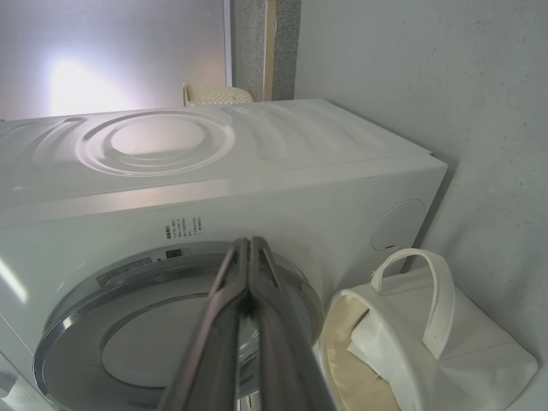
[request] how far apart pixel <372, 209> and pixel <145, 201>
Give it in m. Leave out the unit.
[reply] 0.309
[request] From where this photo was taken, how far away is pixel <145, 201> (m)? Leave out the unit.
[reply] 0.308
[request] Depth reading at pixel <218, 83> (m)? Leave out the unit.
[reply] 1.062
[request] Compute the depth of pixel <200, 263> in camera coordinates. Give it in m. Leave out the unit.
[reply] 0.338
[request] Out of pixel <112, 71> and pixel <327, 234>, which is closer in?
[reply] pixel <327, 234>
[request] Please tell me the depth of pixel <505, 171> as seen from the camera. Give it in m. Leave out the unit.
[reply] 0.386
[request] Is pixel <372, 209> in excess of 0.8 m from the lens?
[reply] No.
